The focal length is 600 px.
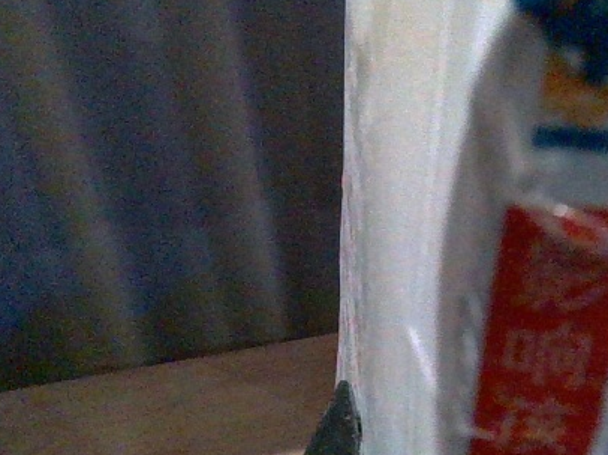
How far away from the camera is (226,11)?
47.5 centimetres

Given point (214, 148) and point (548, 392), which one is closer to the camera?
point (548, 392)

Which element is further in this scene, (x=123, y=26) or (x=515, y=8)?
(x=123, y=26)

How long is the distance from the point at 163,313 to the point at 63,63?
0.231 metres

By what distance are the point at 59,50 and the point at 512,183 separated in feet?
1.609

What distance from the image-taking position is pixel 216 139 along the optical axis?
51.4 centimetres

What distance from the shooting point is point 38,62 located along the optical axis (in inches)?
18.66

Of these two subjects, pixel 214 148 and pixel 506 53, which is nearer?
pixel 506 53

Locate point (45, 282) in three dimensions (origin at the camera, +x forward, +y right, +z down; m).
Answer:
(0.538, -0.230, 0.049)

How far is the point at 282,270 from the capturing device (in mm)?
566

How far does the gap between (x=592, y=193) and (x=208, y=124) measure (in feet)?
1.586

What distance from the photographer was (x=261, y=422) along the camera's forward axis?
41.2 centimetres

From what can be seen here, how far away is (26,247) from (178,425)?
0.727 feet

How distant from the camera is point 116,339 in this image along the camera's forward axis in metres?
0.567

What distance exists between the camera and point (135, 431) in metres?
0.424

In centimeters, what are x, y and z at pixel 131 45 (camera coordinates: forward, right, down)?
(47.8, -13.3, -13.9)

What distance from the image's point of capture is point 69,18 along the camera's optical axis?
18.29 inches

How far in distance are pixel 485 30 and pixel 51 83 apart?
19.31 inches

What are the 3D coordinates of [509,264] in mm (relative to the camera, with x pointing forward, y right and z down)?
(44, 15, 3)

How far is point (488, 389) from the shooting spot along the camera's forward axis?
0.047m

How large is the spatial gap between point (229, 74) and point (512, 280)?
1.553 ft
